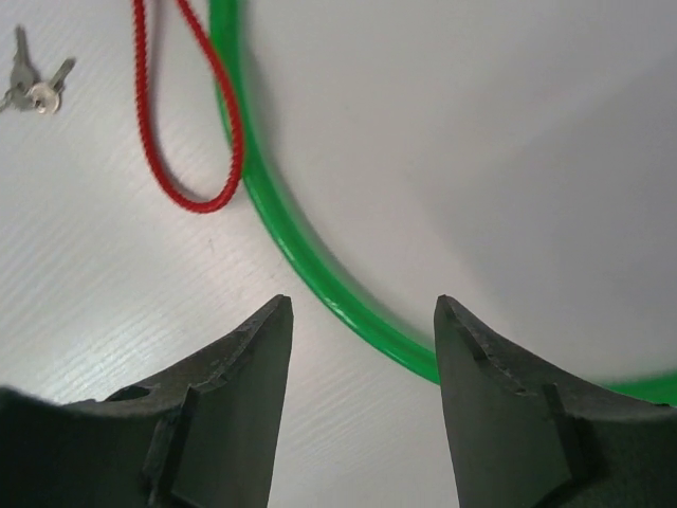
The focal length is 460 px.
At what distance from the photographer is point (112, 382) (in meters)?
0.27

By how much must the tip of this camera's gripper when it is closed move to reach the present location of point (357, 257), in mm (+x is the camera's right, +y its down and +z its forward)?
(0, -15, 65)

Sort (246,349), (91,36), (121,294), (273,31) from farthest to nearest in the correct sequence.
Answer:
1. (121,294)
2. (91,36)
3. (273,31)
4. (246,349)

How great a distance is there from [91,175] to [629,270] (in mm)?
261

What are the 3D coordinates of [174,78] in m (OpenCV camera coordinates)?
(-0.077, -0.082, 0.219)

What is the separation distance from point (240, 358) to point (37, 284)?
9.00 inches

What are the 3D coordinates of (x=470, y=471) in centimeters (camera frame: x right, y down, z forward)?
(2.9, 4.8, 9.9)

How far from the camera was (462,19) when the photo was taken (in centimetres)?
18.1

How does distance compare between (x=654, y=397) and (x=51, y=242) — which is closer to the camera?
(x=654, y=397)

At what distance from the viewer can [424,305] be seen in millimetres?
210

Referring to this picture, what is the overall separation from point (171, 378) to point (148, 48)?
0.19 metres

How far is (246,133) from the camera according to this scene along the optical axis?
0.21m

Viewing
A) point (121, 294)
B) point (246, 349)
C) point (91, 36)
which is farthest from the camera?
point (121, 294)

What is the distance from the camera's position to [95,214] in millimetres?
246

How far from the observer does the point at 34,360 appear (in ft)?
0.92

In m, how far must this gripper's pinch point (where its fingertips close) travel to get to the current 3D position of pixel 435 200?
0.07

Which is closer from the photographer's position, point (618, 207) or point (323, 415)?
point (618, 207)

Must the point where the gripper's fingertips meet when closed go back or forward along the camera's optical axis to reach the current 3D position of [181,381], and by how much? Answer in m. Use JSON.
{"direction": "back", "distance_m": 0.068}

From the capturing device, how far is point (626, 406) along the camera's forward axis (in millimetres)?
63

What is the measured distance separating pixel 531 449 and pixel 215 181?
0.19 meters

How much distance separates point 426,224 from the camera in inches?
7.95

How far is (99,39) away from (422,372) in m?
0.22

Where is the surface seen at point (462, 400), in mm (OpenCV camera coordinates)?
(30, 35, 106)

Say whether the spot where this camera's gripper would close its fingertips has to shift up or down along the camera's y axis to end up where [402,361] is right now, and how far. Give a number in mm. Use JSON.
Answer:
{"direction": "down", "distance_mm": 33}

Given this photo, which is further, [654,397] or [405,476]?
[405,476]

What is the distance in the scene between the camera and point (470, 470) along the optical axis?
9.9 cm

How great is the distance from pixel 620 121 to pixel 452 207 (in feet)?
0.24
